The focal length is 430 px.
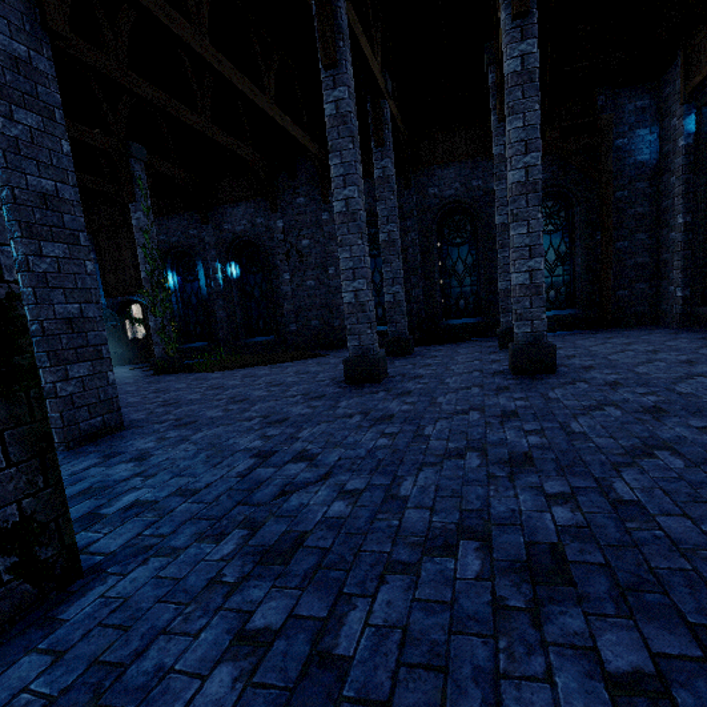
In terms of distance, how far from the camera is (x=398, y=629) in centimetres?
180

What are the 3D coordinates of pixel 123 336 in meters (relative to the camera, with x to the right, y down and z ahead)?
(-10.32, -0.74, 19.48)

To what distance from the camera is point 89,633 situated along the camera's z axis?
6.56 ft

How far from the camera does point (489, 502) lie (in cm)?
286

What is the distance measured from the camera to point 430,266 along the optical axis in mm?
14851

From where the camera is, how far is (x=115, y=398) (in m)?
6.22

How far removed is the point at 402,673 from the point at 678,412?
433 cm

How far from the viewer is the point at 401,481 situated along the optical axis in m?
3.38

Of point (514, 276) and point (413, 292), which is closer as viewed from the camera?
point (514, 276)

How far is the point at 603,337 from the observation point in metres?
11.4

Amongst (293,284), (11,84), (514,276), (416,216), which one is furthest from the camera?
(293,284)

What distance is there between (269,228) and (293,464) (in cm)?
1401

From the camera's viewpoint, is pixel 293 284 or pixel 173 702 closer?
pixel 173 702

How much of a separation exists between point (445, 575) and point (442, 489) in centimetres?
105

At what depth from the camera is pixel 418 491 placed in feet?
10.3

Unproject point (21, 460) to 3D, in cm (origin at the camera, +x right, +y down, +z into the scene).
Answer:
(-173, 56, 224)

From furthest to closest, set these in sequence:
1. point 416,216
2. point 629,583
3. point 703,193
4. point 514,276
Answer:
point 416,216 → point 703,193 → point 514,276 → point 629,583

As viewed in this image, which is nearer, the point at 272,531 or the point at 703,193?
the point at 272,531

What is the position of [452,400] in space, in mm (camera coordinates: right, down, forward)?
(1410, 672, 6008)

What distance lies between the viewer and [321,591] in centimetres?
211

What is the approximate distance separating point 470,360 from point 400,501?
7.21m

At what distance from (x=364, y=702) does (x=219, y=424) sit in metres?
4.99

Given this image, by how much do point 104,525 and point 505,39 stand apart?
839 centimetres
